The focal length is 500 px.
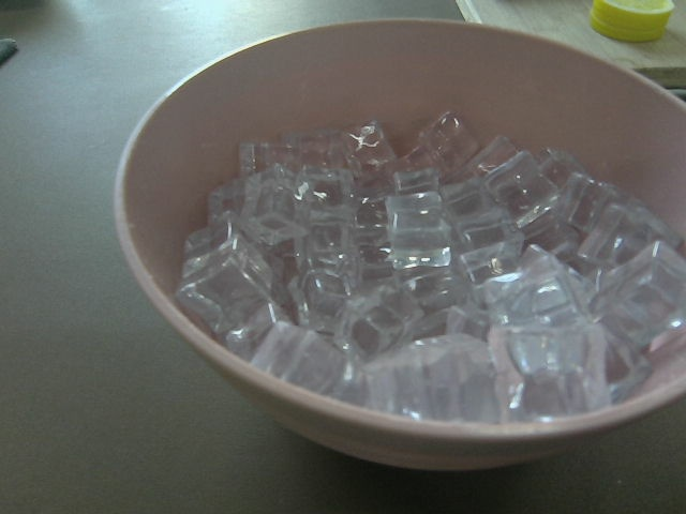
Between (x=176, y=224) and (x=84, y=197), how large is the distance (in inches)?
5.84

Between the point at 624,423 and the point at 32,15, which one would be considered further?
the point at 32,15

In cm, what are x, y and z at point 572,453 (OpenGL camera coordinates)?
(8.9, -7.5, -19.3)

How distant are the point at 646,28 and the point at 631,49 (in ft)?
0.073

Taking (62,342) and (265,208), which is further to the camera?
(62,342)

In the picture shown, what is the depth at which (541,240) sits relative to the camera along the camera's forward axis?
7.84 inches

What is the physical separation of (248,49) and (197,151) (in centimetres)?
5.0

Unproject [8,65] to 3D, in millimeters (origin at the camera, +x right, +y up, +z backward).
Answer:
(-277, 161, -409)

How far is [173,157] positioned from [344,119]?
0.094 meters

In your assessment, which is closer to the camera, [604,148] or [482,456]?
[482,456]

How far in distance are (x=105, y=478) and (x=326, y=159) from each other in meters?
0.160

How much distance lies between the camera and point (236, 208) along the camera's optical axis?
19.5 cm

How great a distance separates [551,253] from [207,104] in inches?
5.85

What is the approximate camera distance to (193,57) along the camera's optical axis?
1.365ft

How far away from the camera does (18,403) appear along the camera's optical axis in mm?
208

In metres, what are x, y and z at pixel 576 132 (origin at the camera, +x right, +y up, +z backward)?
(0.102, 0.056, -0.219)

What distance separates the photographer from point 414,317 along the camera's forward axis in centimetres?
16.9

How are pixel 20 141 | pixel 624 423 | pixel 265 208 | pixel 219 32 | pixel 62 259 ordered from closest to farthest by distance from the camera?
pixel 624 423
pixel 265 208
pixel 62 259
pixel 20 141
pixel 219 32

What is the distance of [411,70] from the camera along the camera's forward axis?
9.45 inches

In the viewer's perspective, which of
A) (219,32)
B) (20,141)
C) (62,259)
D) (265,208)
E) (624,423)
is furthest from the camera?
(219,32)

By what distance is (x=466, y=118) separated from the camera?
248 millimetres

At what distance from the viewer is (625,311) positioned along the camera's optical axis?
158 millimetres

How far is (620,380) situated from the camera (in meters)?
0.145
